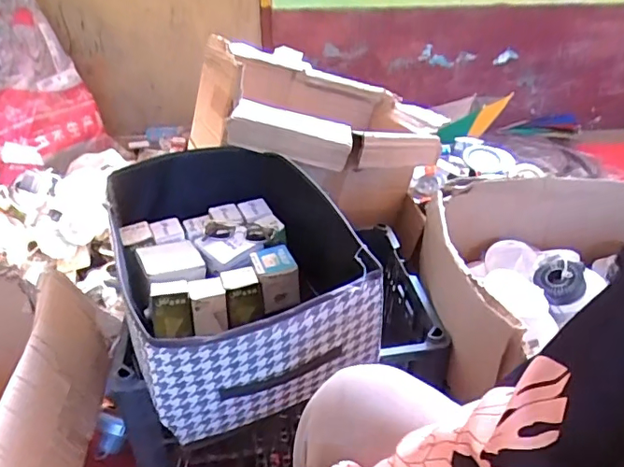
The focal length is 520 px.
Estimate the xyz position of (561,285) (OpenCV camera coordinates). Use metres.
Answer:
(0.421, 0.087, 0.878)

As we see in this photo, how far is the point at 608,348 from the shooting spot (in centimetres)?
22.6

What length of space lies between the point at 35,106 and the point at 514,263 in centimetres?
159.3

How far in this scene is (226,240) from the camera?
2.876ft

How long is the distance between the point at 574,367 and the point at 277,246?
64.7 centimetres

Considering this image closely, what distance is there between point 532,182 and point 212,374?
0.726 metres

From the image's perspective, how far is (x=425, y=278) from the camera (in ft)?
3.010

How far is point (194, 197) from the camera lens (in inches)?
38.88

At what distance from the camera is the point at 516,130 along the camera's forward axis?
82.22 inches

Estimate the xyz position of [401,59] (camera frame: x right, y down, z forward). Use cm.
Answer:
(36.1, -70.5, 210.9)

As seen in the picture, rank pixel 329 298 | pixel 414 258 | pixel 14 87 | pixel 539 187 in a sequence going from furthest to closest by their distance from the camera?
pixel 14 87 > pixel 414 258 > pixel 539 187 > pixel 329 298

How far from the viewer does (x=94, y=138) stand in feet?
6.133

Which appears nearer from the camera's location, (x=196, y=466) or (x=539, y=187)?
(x=196, y=466)

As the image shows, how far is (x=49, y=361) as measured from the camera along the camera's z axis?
68.0cm

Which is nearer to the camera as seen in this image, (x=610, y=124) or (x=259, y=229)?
(x=259, y=229)

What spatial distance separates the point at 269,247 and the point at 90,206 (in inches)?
28.85

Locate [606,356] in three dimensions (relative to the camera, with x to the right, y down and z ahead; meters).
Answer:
(0.128, 0.054, 0.227)

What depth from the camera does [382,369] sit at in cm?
47.5

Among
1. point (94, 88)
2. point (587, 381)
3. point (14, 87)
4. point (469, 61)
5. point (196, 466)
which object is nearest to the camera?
point (587, 381)

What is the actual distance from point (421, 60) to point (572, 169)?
72.5 centimetres

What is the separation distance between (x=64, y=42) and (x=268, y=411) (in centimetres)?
218.3

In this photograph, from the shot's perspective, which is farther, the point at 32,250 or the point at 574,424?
the point at 32,250

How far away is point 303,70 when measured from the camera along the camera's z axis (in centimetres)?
129.2
